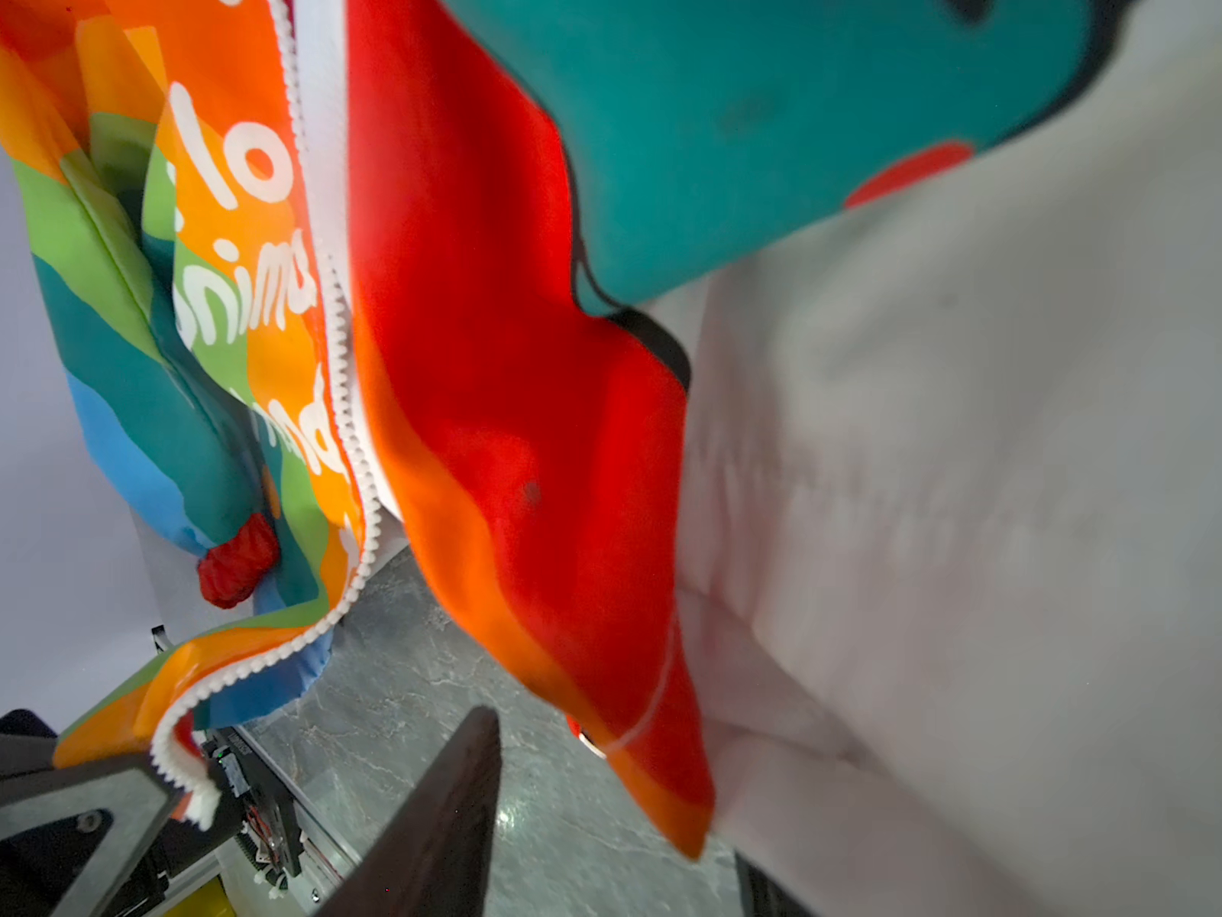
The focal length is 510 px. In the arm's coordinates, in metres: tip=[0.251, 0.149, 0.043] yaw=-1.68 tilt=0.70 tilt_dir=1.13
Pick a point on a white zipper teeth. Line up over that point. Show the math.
White zipper teeth: at (183, 769)
Going straight down, the gripper lands at: (690, 647)
Gap right in the image ≈ -0.124 m
Gap up in the image ≈ -0.051 m
Image right, in the arm's axes = (cos(yaw), sin(yaw)) = (cos(-1.68), sin(-1.68)) = (-0.109, -0.994)
Image up, in the arm's axes = (-sin(yaw), cos(yaw)) = (0.994, -0.109)
Move = gap right × image right + gap up × image up = -0.124 × (-0.109, -0.994) + (-0.051) × (0.994, -0.109) = (-0.037, 0.129) m
Goal = tip + move = (0.251, 0.149) + (-0.037, 0.129) = (0.214, 0.278) m
Length of the move = √((-0.037)² + 0.129²) = 0.134 m
Already lined up (within 0.02 m)? 0.134 ≥ 0.02, so no
